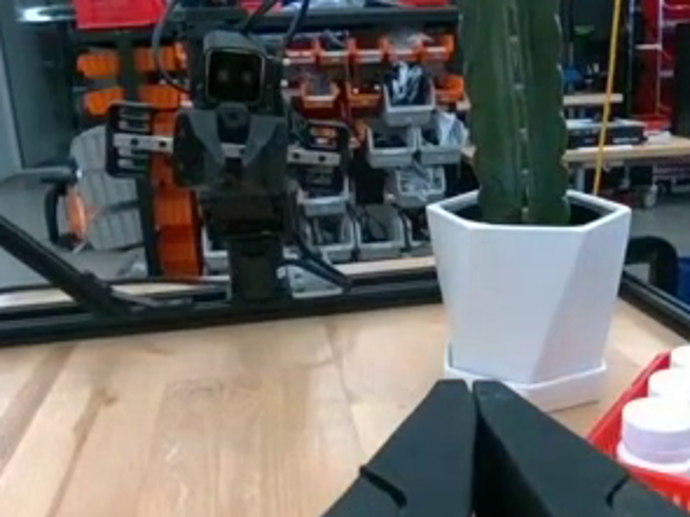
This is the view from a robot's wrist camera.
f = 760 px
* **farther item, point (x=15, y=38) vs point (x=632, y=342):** Point (x=15, y=38)
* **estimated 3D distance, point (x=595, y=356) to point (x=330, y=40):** 208.2 cm
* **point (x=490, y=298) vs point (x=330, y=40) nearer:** Point (x=490, y=298)
